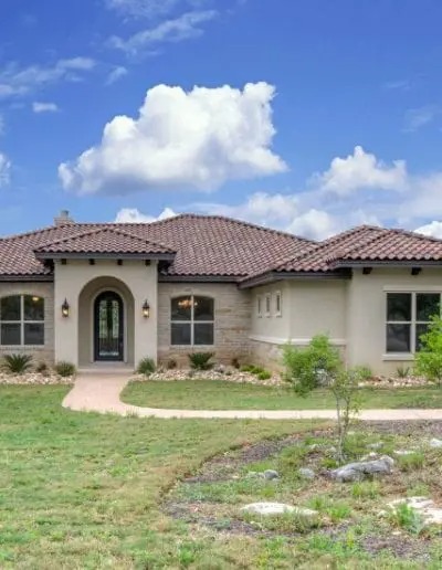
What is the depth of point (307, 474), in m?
8.62
